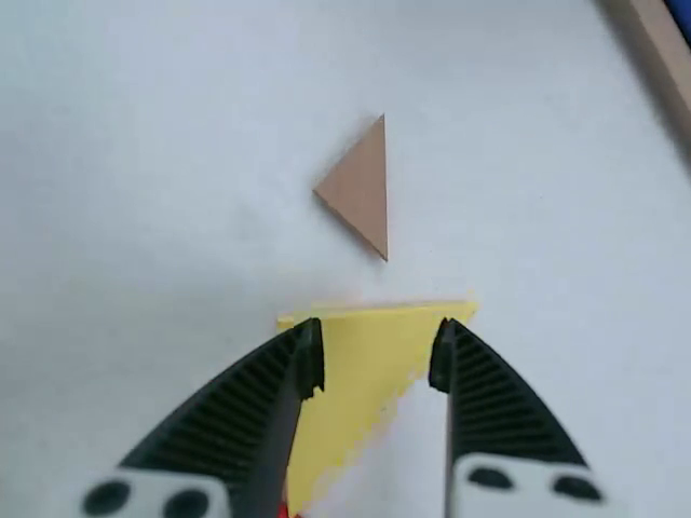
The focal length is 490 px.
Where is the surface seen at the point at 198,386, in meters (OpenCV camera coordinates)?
(-0.056, 0.045, 0.174)

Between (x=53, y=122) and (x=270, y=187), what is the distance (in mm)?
77

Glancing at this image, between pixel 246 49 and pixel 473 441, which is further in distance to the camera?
pixel 246 49

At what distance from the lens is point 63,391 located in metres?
0.174

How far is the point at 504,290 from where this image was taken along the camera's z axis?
0.170 metres

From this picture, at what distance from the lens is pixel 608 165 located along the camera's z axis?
0.167 m

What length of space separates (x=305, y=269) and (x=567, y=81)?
0.361 feet

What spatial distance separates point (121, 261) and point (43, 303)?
3.2 centimetres

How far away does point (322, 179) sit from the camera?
0.550 ft

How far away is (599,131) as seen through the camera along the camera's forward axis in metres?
0.166

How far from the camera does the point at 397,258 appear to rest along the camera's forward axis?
0.557 feet

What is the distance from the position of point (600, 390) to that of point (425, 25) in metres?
0.141

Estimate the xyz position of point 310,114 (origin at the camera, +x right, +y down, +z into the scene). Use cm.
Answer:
(-1.6, -5.0, 16.7)

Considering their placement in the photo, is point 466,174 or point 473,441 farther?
point 466,174

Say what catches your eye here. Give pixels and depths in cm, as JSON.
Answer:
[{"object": "small tan triangle", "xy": [362, 193], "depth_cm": 16.2}, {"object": "yellow triangle", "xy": [362, 372], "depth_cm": 16.7}]

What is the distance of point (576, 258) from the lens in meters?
0.169

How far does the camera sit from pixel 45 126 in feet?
0.548
